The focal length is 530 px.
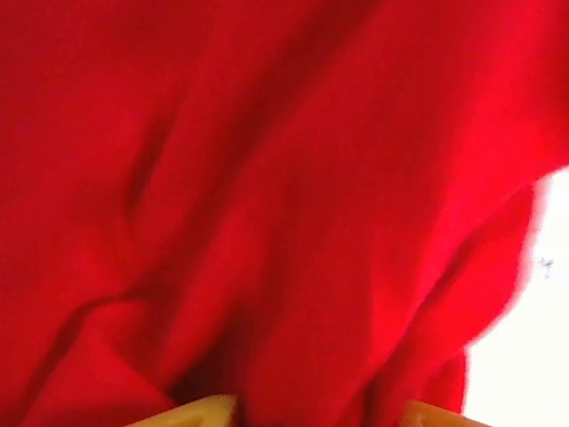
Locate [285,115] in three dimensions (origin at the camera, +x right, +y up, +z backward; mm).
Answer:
(0, 17, -92)

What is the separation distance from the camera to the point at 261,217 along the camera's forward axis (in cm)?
9.2

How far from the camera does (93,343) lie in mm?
91

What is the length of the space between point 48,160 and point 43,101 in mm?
11

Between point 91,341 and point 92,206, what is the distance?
25mm

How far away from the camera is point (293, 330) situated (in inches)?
3.37

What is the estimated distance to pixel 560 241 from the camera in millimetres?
180

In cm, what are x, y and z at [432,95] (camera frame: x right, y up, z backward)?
(2.4, 1.9, -8.4)

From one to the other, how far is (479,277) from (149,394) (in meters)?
0.06

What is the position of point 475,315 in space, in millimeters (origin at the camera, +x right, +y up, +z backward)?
(36, -19, -96)

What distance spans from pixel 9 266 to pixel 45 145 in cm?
2.3

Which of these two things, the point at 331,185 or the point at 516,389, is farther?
the point at 516,389

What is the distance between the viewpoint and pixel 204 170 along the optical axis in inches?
3.86

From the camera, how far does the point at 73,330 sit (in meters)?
0.10

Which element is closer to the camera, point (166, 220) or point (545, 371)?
point (166, 220)

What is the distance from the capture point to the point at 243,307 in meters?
0.09

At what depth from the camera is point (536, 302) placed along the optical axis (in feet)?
0.57

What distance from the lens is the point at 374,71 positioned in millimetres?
87

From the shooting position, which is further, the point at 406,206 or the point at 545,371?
the point at 545,371

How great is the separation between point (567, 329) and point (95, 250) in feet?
0.51
